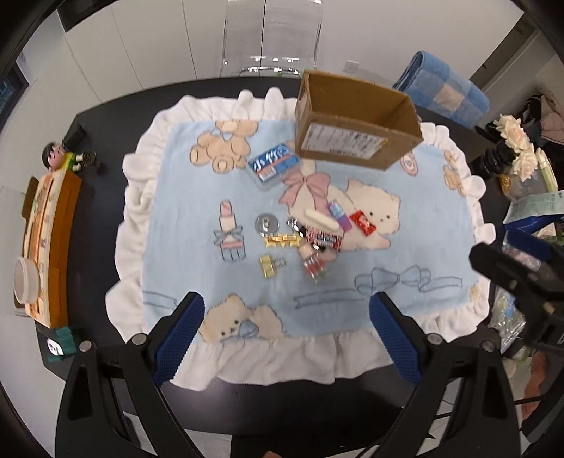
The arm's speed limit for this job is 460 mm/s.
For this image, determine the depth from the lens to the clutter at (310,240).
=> ~32.7 cm
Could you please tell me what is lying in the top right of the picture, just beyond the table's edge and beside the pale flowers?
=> It is a folded blue cloth that looks like a towel.
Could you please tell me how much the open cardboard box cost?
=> I can't tell from the photo.
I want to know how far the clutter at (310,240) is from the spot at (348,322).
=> ~14.7 cm
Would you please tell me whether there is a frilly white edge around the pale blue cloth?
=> Yes, the pale blue cloth has a ruffled white border.
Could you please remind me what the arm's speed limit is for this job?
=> 460 mm/s.
